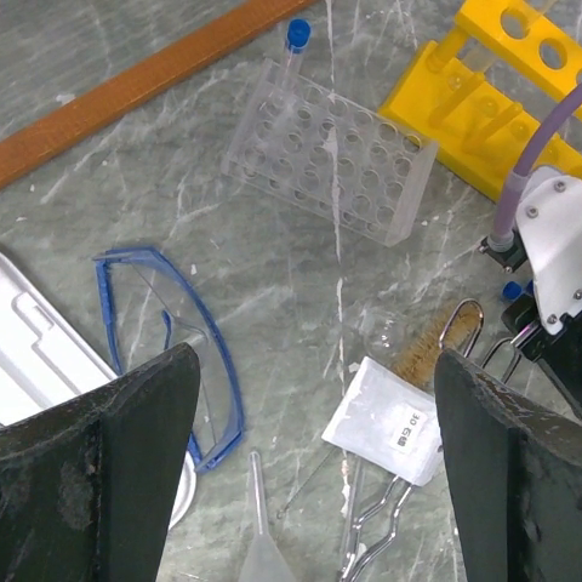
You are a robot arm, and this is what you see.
Input: Compute the lateral displacement of the blue cap at x=297, y=36 from the center of the fingertips. I need it in millimetres.
Output: Compared with the fingertips, the blue cap at x=297, y=36 sits off to the side by 19 mm to the left.
Input: With 500 mm more along my pointing direction, would I still be short of the blue cap at x=297, y=36?
Output: No.
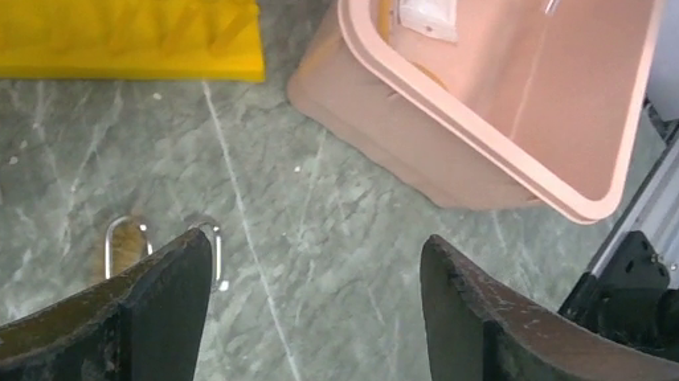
Input: Compute the lateral displacement of the pink bin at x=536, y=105 from the center of the fingertips. I need it in millimetres.
Output: Compared with the fingertips, the pink bin sits off to the side by 161 mm to the right.
Input: With 600 mm more along my pointing direction, would I still be short of the pink bin?
Output: No.
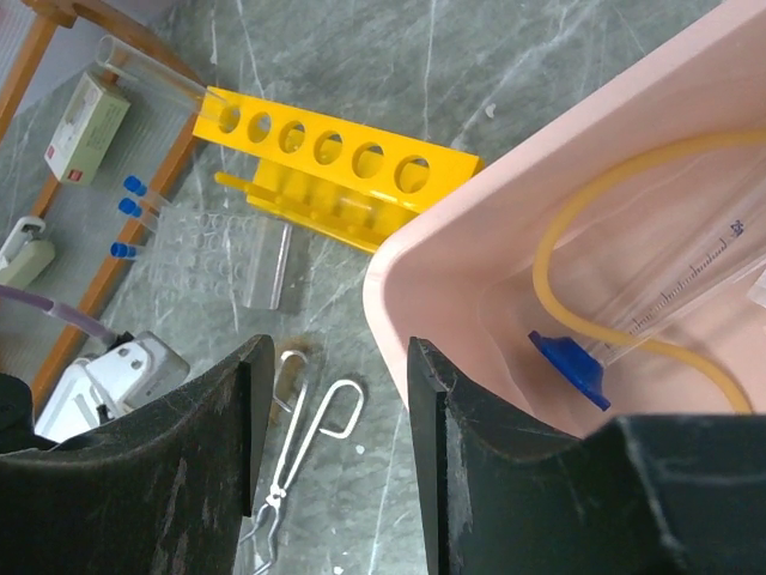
Input: Compute the lateral displacement of the yellow hose from the center of the fingertips. I need it in millimetres.
Output: Compared with the fingertips, the yellow hose sits off to the side by 167 mm to the right.
Input: With 200 mm more along my pointing direction, would I still be short of the pink bin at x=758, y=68?
Output: No.
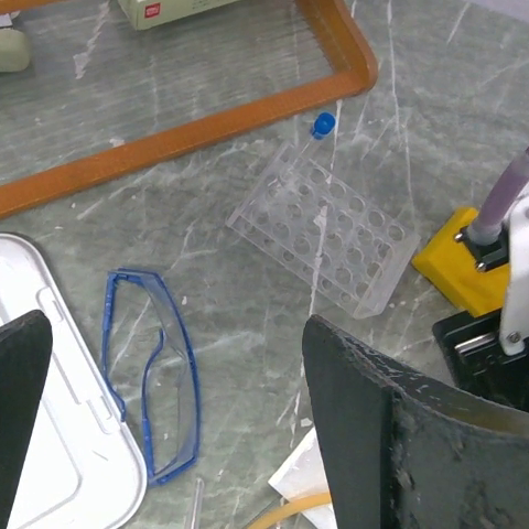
Input: Compute the lateral displacement of the tan hose from the center of the fingertips. I need it in millimetres.
Output: Compared with the fingertips, the tan hose sits off to the side by 88 mm to the right.
